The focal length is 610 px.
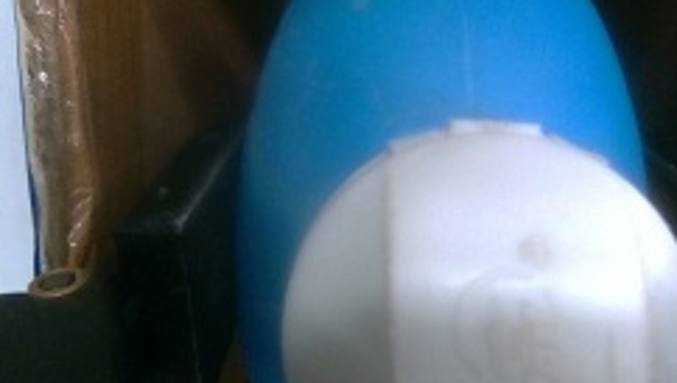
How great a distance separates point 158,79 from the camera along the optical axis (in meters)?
0.092

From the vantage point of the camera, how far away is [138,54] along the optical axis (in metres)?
0.096

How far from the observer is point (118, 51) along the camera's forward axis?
0.089 metres

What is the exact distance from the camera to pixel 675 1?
9.6 cm

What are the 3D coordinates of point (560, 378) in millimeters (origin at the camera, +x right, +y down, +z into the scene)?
(20, 17, 55)

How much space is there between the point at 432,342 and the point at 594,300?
0.015m

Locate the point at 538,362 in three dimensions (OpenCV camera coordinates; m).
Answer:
(0.018, 0.015, 0.055)

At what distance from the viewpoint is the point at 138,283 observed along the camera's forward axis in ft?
0.231

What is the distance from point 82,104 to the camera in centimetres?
7.8

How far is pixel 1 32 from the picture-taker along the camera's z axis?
0.761 feet

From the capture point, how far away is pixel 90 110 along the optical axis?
8.1 centimetres

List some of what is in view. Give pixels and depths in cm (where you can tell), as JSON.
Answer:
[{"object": "blue bottle", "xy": [437, 74]}, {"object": "open cardboard box", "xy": [65, 127], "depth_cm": 7.7}, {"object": "white cap", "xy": [493, 297], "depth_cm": 5.5}]
